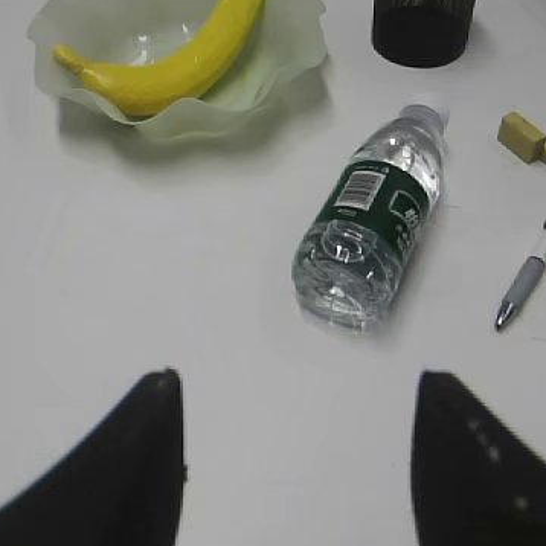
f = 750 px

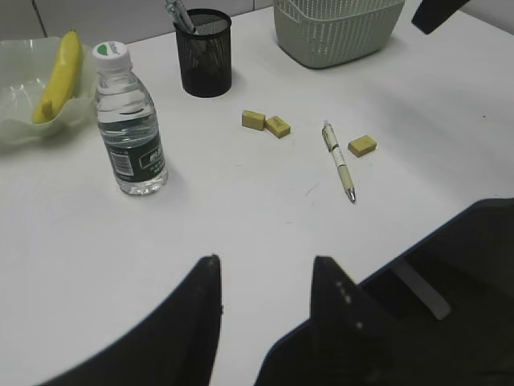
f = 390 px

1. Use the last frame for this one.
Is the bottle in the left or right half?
left
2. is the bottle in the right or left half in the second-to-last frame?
right
